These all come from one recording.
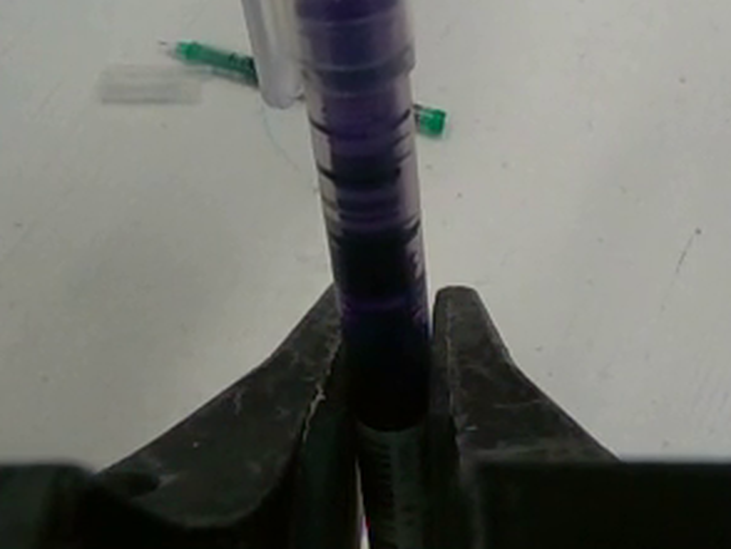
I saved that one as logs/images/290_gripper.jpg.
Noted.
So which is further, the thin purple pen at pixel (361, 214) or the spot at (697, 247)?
the spot at (697, 247)
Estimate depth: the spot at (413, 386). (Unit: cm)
11.6 cm
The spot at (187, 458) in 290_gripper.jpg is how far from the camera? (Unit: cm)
8.5 cm
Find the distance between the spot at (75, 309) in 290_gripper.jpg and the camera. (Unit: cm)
37.2 cm
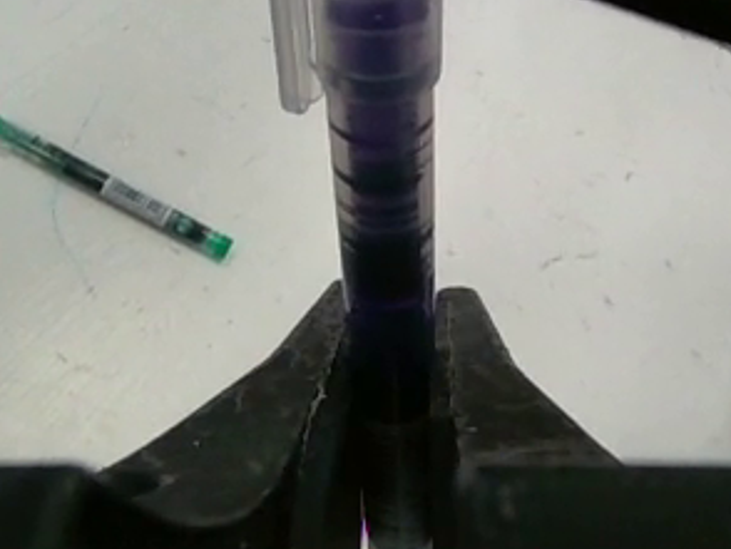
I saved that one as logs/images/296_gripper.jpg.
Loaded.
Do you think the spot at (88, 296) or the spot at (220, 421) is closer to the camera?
the spot at (220, 421)
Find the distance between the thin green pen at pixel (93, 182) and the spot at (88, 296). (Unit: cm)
5.0 cm
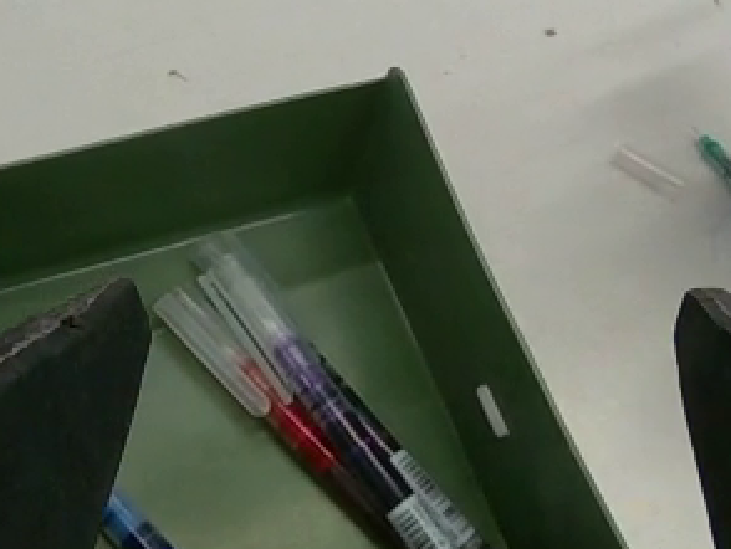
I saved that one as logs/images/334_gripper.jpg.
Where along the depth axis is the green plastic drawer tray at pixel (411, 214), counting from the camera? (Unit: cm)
27.5 cm
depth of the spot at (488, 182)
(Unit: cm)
49.3 cm
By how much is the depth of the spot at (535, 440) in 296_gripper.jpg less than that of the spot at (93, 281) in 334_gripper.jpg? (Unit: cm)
19.9 cm
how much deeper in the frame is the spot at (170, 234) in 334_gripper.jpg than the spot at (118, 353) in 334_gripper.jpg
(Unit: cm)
14.6 cm
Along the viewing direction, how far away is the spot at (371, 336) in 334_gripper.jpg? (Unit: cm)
29.7 cm
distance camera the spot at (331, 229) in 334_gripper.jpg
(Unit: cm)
31.0 cm
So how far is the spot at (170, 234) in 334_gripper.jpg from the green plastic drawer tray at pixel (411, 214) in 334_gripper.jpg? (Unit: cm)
7.2 cm
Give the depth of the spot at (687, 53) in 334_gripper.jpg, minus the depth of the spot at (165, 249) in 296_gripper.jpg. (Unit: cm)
11.8 cm
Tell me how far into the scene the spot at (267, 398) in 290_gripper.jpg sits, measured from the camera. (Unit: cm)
10.0 cm
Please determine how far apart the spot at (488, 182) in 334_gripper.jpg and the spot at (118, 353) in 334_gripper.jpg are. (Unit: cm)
36.6 cm
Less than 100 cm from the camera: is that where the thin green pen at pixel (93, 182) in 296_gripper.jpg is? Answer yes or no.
yes
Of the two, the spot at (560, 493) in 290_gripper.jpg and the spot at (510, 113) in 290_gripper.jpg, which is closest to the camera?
the spot at (560, 493) in 290_gripper.jpg
